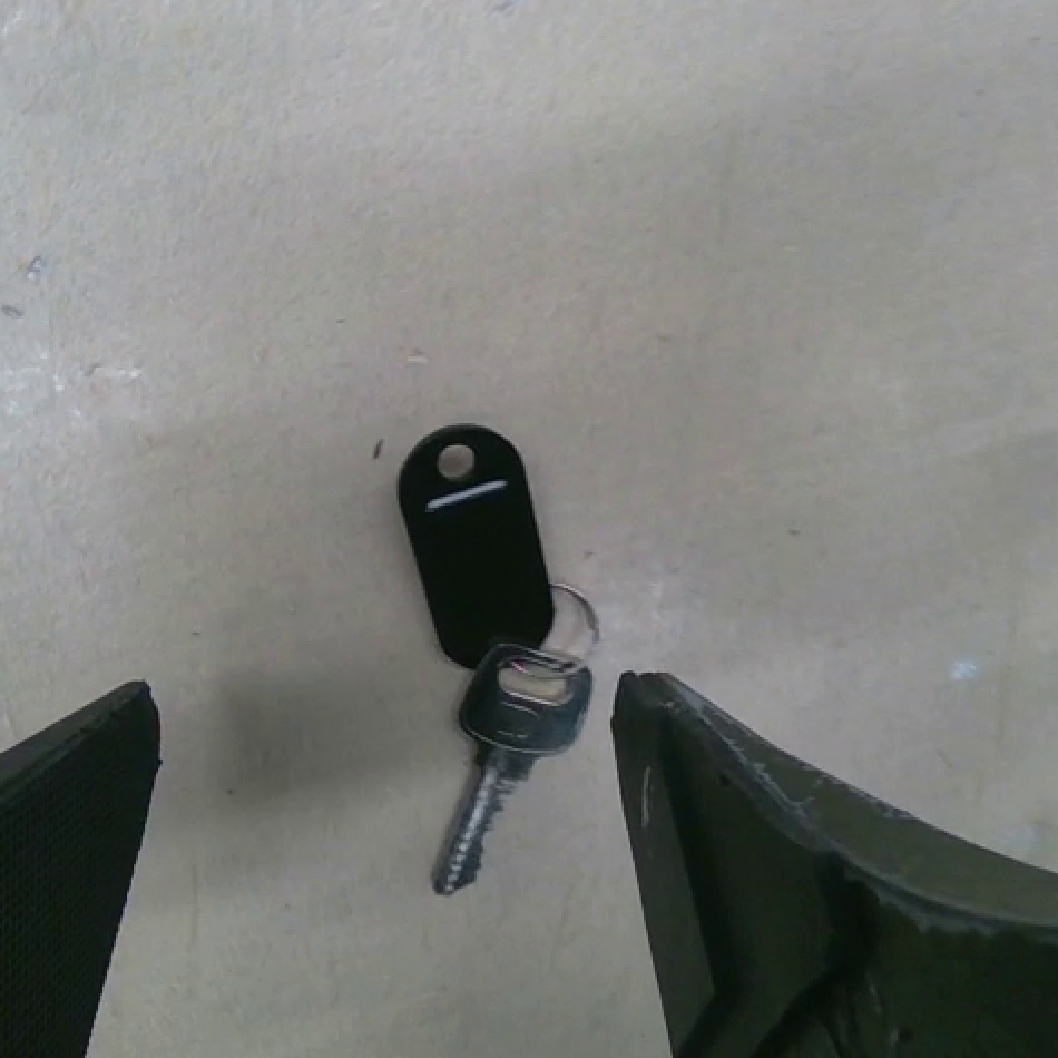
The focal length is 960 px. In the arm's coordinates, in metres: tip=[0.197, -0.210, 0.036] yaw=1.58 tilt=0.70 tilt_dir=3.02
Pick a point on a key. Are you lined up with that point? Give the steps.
Key: pixel (531, 689)
Going straight down, the gripper lands at: (389, 643)
Gap right in the image ≈ 0.027 m
Gap up in the image ≈ -0.008 m
Image right, in the arm's axes = (cos(yaw), sin(yaw)) = (cos(1.58), sin(1.58)) = (-0.009, 1.000)
Image up, in the arm's axes = (-sin(yaw), cos(yaw)) = (-1.000, -0.009)
Move = gap right × image right + gap up × image up = 0.027 × (-0.009, 1.000) + (-0.008) × (-1.000, -0.009) = (0.008, 0.027) m
Goal = tip + move = (0.197, -0.210) + (0.008, 0.027) = (0.205, -0.183) m
Length of the move = √(0.008² + 0.027²) = 0.028 m
Lined up (within 0.02 m)? 0.028 ≥ 0.02, so no
